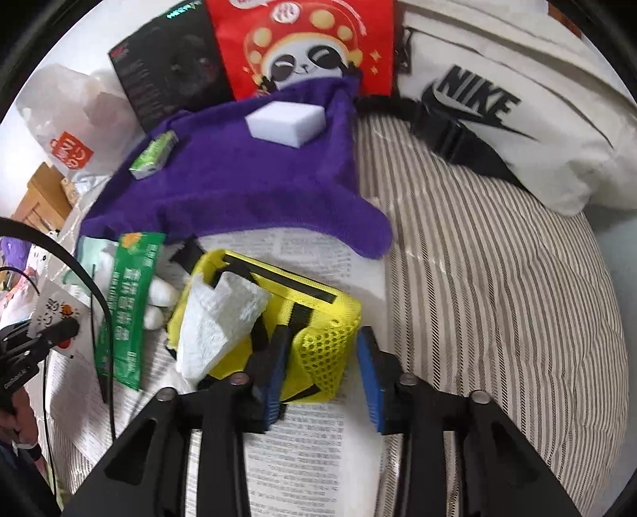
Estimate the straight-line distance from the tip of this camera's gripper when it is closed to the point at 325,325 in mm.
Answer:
19

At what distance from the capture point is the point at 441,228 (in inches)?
6.80

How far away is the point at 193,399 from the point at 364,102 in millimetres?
338

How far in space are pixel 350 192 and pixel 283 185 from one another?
0.151ft

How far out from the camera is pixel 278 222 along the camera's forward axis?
181mm

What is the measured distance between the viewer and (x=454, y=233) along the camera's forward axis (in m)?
0.169

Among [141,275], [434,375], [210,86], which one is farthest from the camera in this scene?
[210,86]

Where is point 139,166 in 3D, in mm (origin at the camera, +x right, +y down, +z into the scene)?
(-257, -146, 247)

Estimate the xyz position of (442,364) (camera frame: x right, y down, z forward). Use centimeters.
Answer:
(7.0, 5.5, 12.5)

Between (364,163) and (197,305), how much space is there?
0.194 metres

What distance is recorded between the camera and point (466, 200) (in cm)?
18.5

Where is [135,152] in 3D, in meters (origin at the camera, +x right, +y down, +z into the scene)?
(-0.299, -0.188, 0.270)

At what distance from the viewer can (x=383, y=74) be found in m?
0.233

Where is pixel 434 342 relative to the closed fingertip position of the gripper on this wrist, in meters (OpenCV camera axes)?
(0.065, 0.006, 0.003)

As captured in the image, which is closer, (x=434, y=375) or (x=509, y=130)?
(x=434, y=375)

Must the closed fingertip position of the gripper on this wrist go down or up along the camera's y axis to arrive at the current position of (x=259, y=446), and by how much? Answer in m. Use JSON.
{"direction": "down", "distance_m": 0.063}

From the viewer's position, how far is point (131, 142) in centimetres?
31.5

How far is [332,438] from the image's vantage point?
110 millimetres

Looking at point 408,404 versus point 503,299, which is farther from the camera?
point 503,299

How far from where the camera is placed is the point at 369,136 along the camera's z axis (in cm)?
24.5

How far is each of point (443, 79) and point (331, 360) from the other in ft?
0.933

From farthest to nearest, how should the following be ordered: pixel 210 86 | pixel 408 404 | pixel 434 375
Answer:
pixel 210 86 > pixel 434 375 > pixel 408 404

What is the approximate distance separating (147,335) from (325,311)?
14.6 cm

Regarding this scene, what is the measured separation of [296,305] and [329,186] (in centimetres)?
7.9

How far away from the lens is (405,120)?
10.30 inches

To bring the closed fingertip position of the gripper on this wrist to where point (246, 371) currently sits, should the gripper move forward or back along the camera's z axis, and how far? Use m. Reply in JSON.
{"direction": "back", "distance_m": 0.048}
